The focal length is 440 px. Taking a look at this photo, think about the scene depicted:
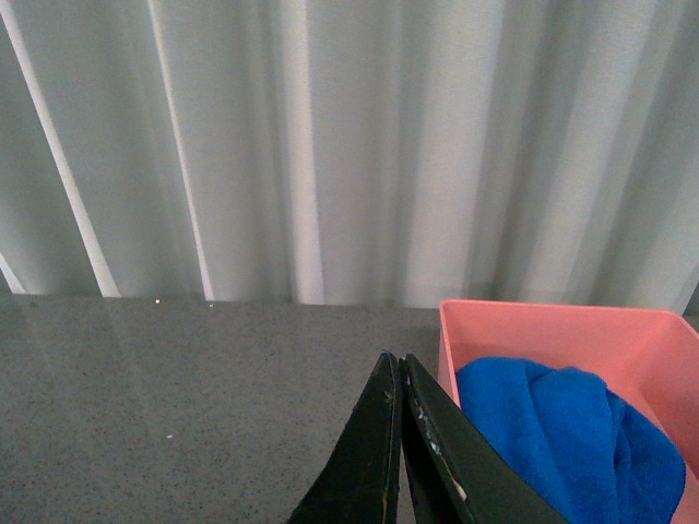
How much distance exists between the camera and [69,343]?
1.844 feet

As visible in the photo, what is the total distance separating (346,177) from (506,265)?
271 millimetres

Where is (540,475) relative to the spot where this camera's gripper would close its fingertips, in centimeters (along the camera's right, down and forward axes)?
(13.8, 13.8, 23.1)

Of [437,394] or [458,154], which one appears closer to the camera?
[437,394]

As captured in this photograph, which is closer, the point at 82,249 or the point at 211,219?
the point at 211,219

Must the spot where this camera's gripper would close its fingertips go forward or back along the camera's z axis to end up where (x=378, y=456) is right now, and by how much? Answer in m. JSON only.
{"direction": "back", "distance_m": 0.033}

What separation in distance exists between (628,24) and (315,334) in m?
0.488

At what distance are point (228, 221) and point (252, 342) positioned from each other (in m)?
0.169

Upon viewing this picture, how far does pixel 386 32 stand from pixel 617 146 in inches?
11.83

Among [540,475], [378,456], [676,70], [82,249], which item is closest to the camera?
[378,456]

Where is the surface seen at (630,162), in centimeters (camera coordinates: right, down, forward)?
(35.3, -13.2, 54.1)

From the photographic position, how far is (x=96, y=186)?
22.18 inches

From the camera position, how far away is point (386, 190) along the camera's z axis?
1.911 feet

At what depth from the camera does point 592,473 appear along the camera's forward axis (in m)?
0.333

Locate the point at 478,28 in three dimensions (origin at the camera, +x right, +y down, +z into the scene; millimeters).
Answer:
(134, -247, 447)

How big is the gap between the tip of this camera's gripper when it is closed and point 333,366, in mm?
440

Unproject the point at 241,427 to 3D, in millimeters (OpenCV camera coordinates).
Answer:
(-112, 166, 449)

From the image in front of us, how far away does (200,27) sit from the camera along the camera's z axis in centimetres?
47.0

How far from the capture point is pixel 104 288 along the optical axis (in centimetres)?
65.2

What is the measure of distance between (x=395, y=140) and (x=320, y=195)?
118 millimetres

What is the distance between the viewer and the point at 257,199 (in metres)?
0.609

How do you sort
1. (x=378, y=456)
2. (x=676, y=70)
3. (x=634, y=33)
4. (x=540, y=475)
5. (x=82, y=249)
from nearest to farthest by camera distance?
(x=378, y=456) < (x=540, y=475) < (x=634, y=33) < (x=676, y=70) < (x=82, y=249)

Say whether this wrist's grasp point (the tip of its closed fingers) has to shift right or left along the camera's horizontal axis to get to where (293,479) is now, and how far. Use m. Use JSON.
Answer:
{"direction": "left", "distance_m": 0.060}

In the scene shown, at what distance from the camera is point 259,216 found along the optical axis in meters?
0.624

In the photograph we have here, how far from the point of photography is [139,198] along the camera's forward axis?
60.3 cm

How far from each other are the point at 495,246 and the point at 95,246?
1.854ft
